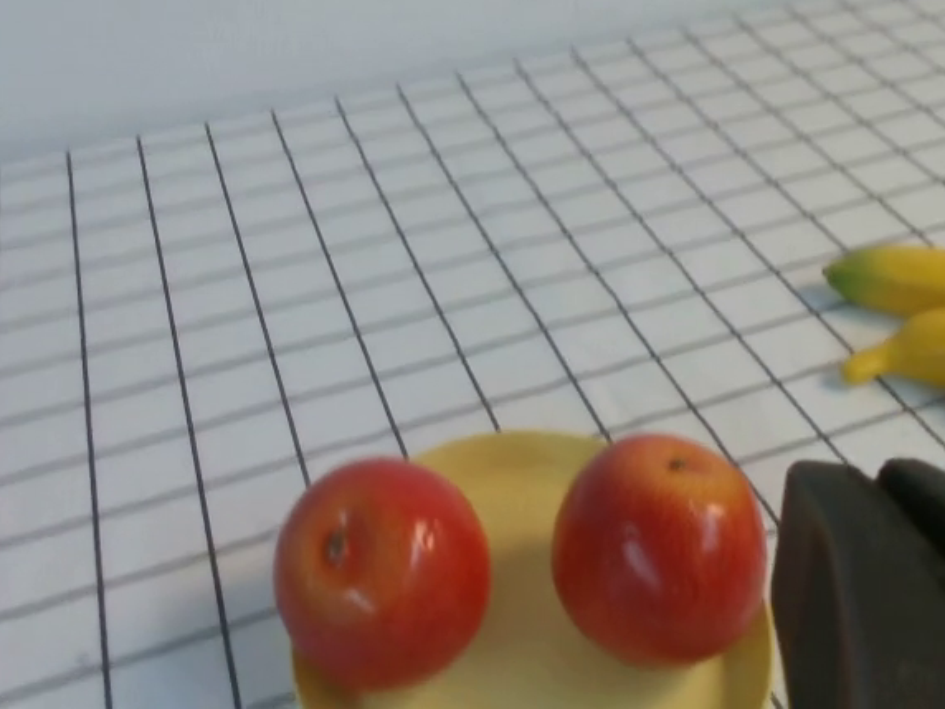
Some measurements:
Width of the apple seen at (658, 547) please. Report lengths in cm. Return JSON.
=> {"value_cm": 7.7}
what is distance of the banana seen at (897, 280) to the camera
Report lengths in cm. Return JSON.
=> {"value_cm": 51.3}
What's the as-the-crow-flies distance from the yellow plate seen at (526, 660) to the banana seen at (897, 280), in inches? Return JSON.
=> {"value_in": 10.9}
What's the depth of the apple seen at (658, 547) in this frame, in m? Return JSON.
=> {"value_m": 0.340}
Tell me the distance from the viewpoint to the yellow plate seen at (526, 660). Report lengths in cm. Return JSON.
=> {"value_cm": 39.3}
